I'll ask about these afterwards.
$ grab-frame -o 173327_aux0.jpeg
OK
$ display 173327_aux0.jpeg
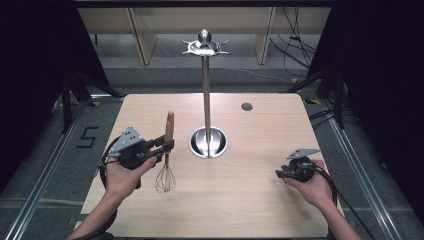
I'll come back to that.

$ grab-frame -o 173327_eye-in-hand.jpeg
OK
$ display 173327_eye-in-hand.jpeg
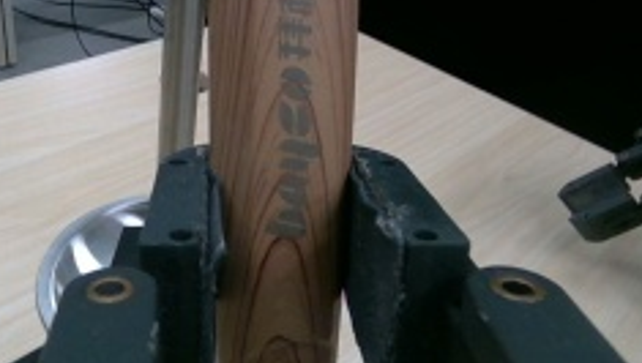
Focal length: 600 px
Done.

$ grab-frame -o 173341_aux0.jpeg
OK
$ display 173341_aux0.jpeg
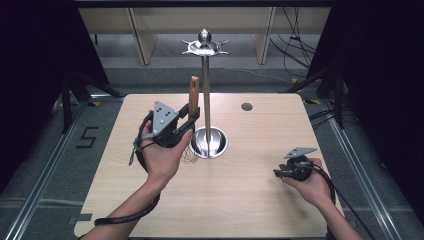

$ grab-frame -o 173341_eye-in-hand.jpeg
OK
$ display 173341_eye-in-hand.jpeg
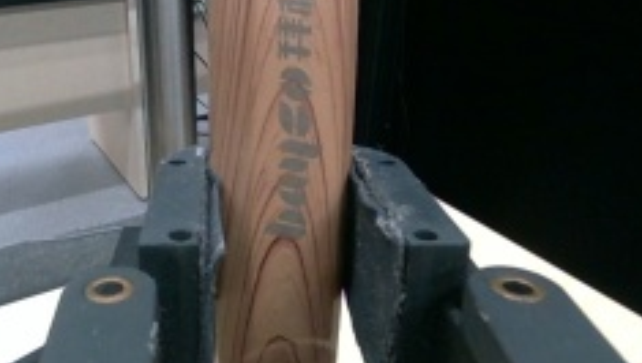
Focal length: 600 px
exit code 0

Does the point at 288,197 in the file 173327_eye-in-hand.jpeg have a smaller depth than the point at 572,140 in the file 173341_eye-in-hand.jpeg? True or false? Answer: True
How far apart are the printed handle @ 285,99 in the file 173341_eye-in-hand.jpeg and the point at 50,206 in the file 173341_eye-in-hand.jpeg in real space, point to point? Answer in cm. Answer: About 203.3 cm
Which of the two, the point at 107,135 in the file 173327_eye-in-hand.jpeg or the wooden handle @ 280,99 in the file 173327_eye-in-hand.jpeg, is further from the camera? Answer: The point at 107,135 in the file 173327_eye-in-hand.jpeg
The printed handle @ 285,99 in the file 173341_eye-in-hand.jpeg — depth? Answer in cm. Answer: About 9.1 cm
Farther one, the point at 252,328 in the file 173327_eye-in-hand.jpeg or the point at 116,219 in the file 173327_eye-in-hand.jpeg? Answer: The point at 116,219 in the file 173327_eye-in-hand.jpeg
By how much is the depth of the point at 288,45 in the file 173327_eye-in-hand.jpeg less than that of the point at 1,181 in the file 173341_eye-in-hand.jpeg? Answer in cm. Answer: 192.5 cm
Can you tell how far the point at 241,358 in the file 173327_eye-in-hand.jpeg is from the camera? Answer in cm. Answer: About 9.9 cm
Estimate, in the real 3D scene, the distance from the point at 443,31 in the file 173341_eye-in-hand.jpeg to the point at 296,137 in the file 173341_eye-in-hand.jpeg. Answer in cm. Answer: About 142.5 cm
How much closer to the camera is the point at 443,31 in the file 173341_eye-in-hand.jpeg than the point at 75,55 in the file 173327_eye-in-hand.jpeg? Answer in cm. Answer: 40.6 cm
